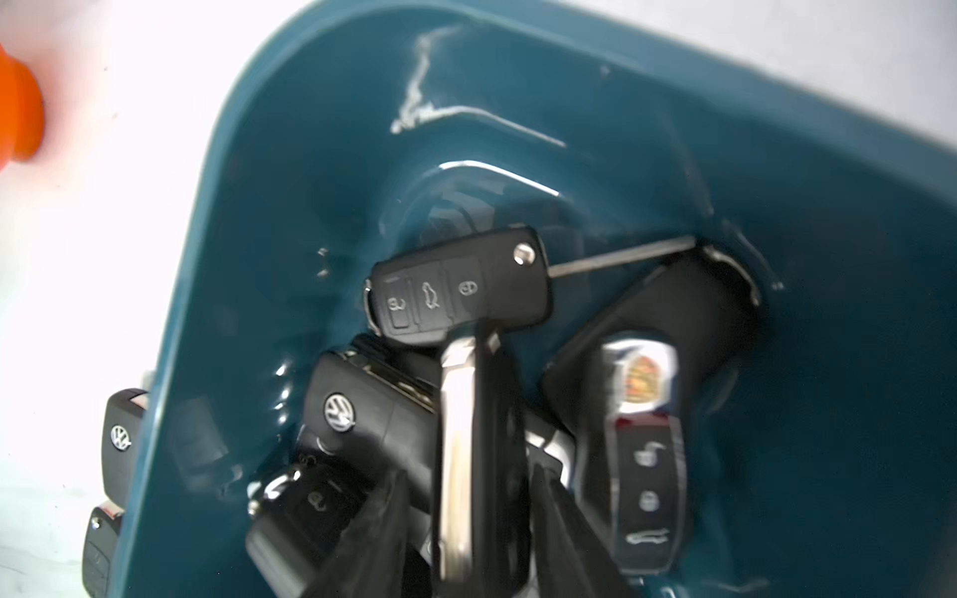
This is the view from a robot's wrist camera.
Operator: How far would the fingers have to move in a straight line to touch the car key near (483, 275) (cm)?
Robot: 6.0 cm
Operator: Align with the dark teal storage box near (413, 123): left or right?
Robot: Left
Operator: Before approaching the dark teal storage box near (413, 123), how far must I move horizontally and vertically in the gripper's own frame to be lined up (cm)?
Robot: Left 1.7 cm, up 8.7 cm
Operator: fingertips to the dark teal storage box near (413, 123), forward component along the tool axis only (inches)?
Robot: 2.2 in
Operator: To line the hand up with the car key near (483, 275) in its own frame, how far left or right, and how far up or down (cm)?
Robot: Right 0.5 cm, up 4.5 cm
